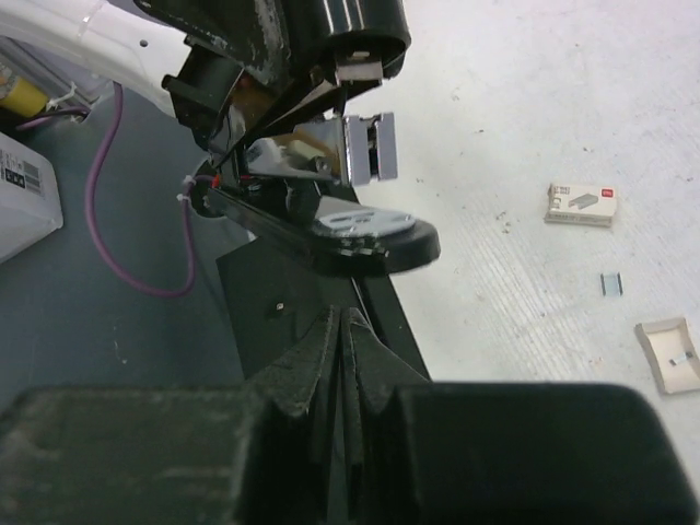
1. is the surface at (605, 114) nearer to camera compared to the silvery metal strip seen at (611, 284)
No
